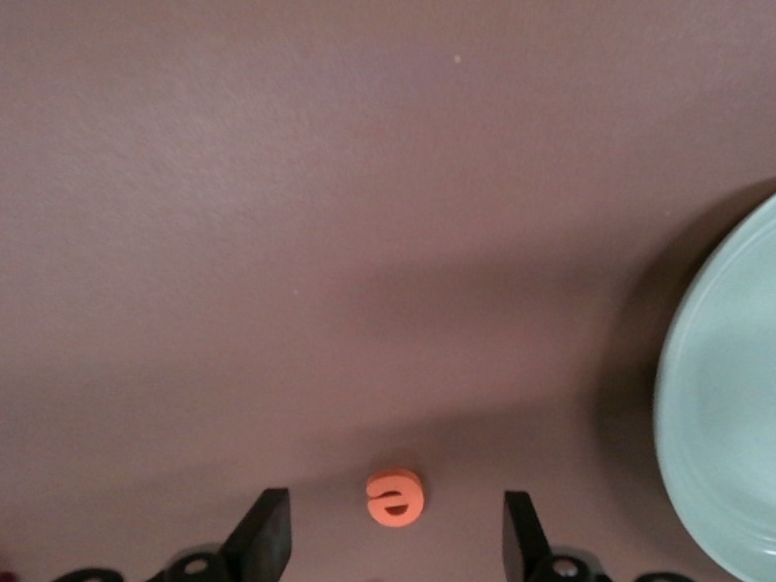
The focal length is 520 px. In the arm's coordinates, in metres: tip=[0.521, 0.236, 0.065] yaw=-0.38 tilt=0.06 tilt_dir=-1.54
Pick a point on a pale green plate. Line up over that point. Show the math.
Pale green plate: pixel (759, 396)
Where the gripper would land: (404, 432)
Gap right in the picture ~ 0.157 m
Gap up in the picture ~ 0.014 m
Picture right, in the arm's axes = (cos(yaw), sin(yaw)) = (cos(-0.38), sin(-0.38)) = (0.929, -0.371)
Picture up, in the arm's axes = (-sin(yaw), cos(yaw)) = (0.371, 0.929)
Move = gap right * picture right + gap up * picture up = 0.157 * (0.929, -0.371) + 0.014 * (0.371, 0.929) = (0.151, -0.045) m
Target = tip + move = (0.521, 0.236) + (0.151, -0.045) = (0.672, 0.191) m
Distance to move = sqrt(0.151**2 + (-0.045)**2) = 0.158 m
Already lined up (within 0.02 m)? 0.158 >= 0.02, so no
